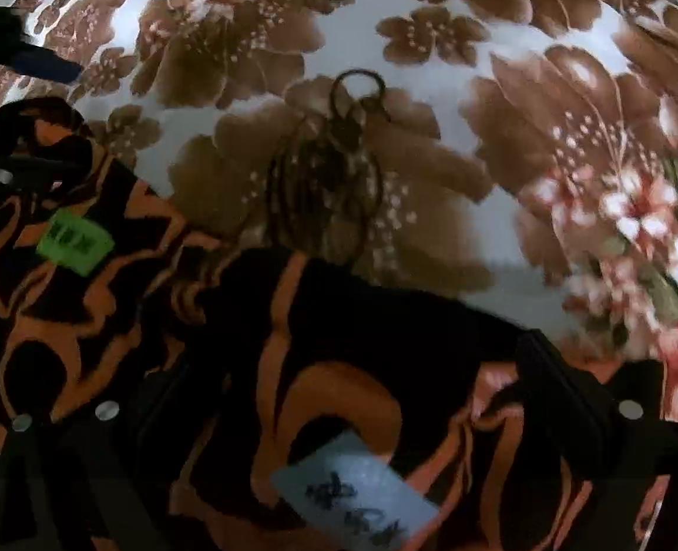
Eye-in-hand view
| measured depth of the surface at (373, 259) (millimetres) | 197 |
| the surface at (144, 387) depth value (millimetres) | 80 |
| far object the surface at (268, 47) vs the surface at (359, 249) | surface at (268, 47) |
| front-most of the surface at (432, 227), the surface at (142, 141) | surface at (432, 227) |
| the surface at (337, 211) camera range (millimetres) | 207 |
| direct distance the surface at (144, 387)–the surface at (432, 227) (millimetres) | 166 |
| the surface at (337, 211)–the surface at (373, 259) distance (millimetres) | 36 |
